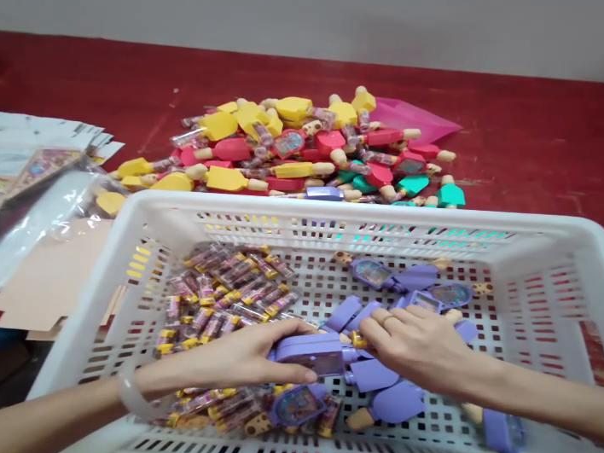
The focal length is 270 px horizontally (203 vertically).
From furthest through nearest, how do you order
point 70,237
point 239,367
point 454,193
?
point 454,193 → point 70,237 → point 239,367

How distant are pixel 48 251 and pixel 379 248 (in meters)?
0.610

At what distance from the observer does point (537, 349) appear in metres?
0.350

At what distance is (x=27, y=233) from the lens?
1.725 feet

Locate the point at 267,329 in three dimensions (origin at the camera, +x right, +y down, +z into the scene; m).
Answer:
(-0.032, 0.127, 0.232)

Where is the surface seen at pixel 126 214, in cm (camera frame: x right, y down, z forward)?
(-21.4, -1.7, 33.8)

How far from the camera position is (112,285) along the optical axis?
0.318 m

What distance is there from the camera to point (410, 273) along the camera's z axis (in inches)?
17.91

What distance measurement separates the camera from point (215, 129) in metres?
0.569

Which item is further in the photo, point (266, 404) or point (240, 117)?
point (240, 117)

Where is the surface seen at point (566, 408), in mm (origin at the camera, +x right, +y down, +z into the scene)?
(204, 184, 177)

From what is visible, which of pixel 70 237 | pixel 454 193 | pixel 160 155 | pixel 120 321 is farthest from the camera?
pixel 160 155

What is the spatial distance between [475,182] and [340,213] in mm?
493

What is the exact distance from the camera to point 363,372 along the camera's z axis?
359 millimetres

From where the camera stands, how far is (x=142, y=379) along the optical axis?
0.190 m

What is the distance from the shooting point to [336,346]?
0.757 ft

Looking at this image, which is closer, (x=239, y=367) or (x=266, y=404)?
(x=239, y=367)

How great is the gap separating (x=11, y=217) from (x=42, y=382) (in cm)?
50.1

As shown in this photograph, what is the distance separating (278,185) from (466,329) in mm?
478

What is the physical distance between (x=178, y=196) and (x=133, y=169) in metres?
0.311

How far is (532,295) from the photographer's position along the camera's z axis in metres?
0.387

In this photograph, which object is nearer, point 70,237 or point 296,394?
point 296,394

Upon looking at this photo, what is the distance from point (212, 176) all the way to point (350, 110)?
339 millimetres
